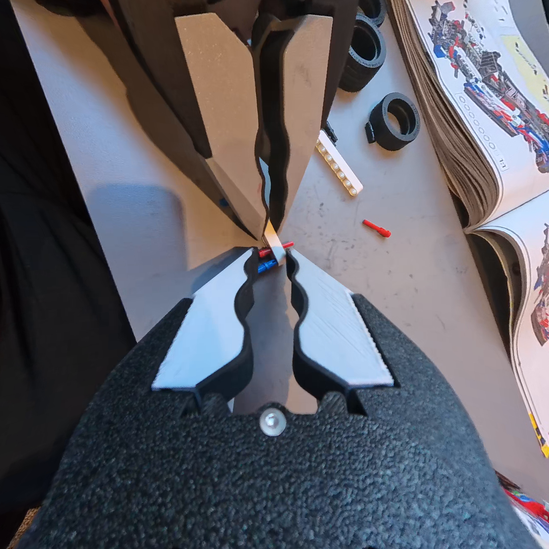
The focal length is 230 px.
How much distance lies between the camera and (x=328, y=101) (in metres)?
0.112

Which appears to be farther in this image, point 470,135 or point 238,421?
point 470,135

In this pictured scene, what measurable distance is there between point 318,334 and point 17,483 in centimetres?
26.7

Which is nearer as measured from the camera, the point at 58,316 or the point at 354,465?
the point at 354,465

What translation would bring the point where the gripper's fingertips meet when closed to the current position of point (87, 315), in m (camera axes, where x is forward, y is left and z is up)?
(0.046, 0.161, -0.050)

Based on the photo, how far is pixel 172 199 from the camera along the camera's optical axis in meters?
0.140

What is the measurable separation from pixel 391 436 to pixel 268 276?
117 millimetres

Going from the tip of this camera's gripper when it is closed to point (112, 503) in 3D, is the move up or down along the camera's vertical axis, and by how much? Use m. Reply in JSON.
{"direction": "down", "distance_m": 0.054}

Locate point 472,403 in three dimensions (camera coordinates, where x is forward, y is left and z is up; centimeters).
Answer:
(21.6, -18.6, -12.1)

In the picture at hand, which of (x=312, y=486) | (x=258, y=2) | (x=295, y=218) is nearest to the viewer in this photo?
(x=312, y=486)

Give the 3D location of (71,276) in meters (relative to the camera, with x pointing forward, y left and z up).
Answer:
(0.201, 0.177, -0.001)

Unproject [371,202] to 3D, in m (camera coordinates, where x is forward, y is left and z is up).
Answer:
(0.193, -0.081, 0.060)

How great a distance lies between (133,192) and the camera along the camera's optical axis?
0.437 feet

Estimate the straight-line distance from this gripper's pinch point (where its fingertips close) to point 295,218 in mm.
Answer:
35

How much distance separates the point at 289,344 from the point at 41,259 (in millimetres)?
218

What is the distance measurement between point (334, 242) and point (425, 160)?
132mm

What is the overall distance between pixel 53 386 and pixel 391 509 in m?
0.248

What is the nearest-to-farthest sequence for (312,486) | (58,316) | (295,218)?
(312,486) < (295,218) < (58,316)

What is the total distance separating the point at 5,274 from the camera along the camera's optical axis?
180mm

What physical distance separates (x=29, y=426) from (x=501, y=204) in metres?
0.434

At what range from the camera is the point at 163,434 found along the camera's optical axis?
0.049m

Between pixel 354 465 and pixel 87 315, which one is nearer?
pixel 354 465

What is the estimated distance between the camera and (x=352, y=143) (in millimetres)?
190

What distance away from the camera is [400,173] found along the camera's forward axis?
0.205 m

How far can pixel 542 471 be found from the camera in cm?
24.5

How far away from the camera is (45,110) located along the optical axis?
220mm

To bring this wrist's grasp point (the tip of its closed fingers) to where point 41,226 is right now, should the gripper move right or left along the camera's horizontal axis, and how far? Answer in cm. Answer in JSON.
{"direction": "left", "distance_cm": 20.4}
